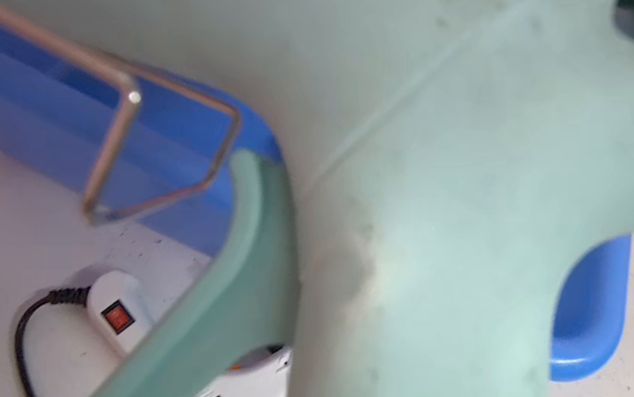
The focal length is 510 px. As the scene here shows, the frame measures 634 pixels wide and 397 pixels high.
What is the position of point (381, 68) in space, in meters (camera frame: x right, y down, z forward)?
(0.007, -0.013, 0.054)

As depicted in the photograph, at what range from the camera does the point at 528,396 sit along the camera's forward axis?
0.194ft

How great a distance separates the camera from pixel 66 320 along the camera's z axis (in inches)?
12.15

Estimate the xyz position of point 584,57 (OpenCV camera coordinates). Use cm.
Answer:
(2.8, -1.4, 4.9)

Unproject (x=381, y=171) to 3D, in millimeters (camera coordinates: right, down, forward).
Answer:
(7, -3, 56)

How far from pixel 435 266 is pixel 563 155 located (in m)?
0.018

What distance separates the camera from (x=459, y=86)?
5.2cm

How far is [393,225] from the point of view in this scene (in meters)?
0.057

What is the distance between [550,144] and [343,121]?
2.3 centimetres

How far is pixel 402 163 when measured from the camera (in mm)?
55

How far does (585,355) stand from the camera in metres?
0.207

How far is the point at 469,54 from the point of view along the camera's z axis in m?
0.051

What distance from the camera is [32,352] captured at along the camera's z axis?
0.979 ft

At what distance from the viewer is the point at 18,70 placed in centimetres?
23.4
